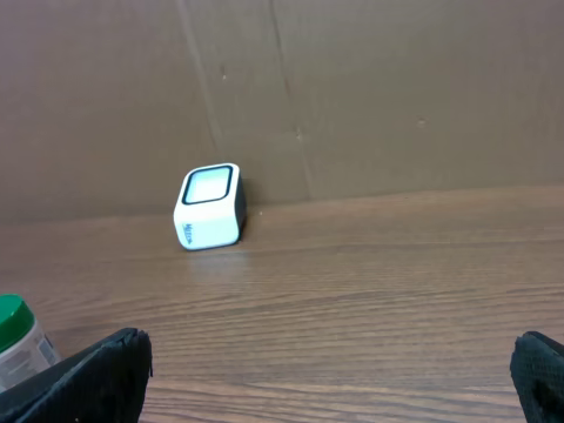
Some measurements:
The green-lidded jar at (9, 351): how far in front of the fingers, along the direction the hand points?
167 mm
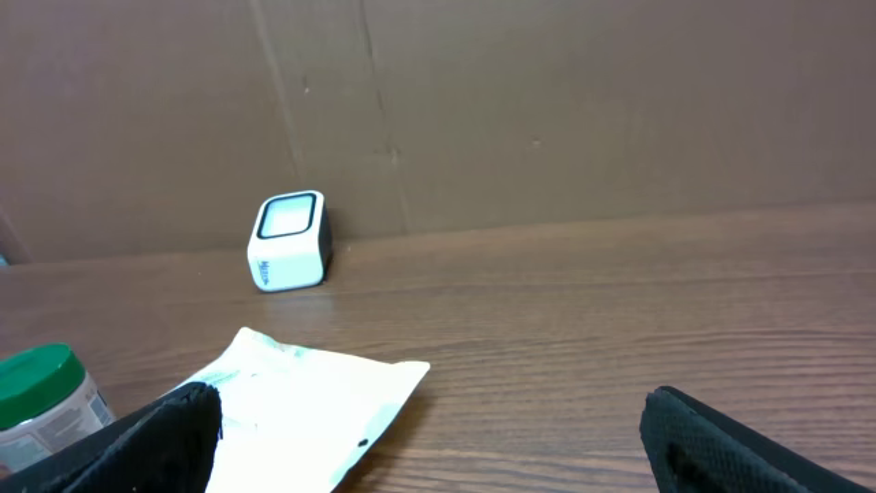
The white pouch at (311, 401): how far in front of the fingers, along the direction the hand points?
180 mm
